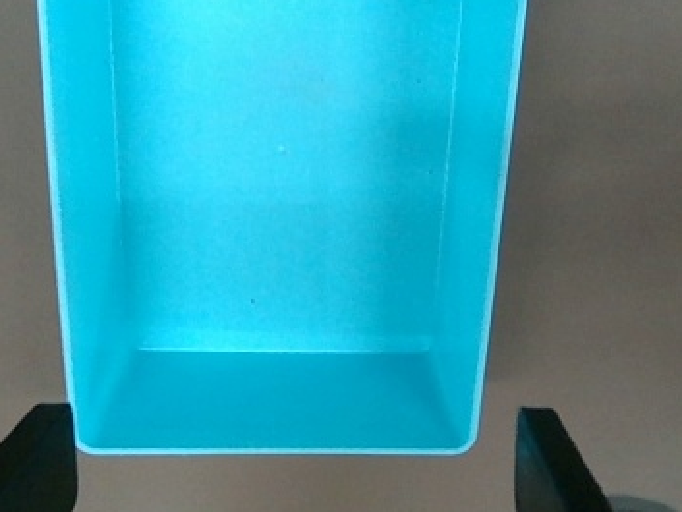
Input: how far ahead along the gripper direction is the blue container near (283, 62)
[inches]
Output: Something like 12.8 inches.
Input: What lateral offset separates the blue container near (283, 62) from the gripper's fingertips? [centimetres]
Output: 2.8 centimetres left or so.
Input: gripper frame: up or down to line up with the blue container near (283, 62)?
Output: Move the gripper up.
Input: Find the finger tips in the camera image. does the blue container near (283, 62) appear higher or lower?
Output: In the camera image, the blue container near (283, 62) appears higher than the finger tips.
